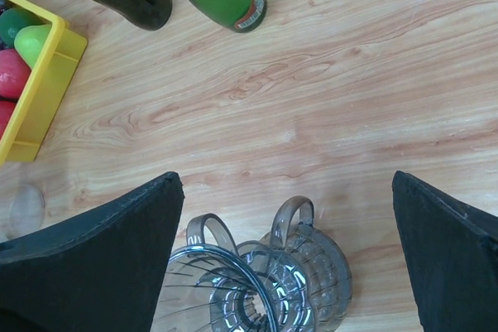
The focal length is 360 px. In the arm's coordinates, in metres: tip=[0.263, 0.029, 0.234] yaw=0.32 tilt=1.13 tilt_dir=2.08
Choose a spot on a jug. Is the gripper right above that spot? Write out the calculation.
Jug: at (212, 295)
Spot straight below the gripper: (371, 198)
Gap right in the image ≈ -0.099 m
Gap up in the image ≈ -0.073 m
Image right, in the arm's axes = (cos(yaw), sin(yaw)) = (cos(0.32), sin(0.32)) = (0.949, 0.315)
Image up, in the arm's axes = (-sin(yaw), cos(yaw)) = (-0.315, 0.949)
Move = gap right · image right + gap up · image up = -0.099 · (0.949, 0.315) + (-0.073) · (-0.315, 0.949) = (-0.071, -0.100) m
Goal = tip + move = (0.263, 0.029) + (-0.071, -0.100) = (0.192, -0.071) m
Distance to move = √((-0.071)² + (-0.100)²) = 0.123 m
Lined up (within 0.02 m)? 0.123 ≥ 0.02, so no
